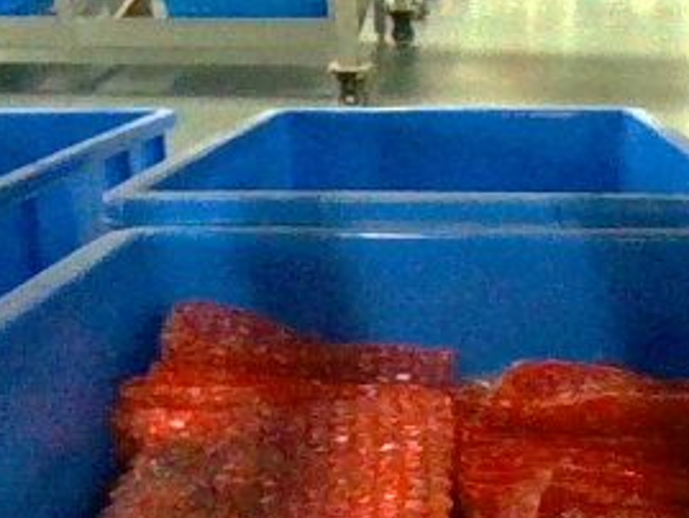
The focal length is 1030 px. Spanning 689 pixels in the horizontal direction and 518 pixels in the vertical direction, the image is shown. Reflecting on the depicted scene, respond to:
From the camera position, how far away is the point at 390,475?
38.8 centimetres

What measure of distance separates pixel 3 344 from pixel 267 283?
16.1 cm

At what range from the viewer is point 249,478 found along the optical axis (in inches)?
15.86

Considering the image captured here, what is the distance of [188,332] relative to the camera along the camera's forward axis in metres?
0.48

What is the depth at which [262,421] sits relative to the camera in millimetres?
437

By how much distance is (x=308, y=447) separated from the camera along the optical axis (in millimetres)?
414

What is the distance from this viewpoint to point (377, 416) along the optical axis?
42.5cm

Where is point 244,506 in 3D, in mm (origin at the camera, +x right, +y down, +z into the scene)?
(-38, 93, 386)

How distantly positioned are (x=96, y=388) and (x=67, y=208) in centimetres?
33.0

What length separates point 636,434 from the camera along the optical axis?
1.347 ft

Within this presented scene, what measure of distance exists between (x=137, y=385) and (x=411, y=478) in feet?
0.48

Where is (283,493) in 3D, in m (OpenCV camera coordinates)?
(-0.024, 0.090, 0.390)

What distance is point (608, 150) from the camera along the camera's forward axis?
0.95 meters

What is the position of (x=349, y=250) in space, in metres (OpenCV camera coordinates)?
(0.003, -0.003, 0.511)

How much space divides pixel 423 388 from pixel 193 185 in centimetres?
26.5

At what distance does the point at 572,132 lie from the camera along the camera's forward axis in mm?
950
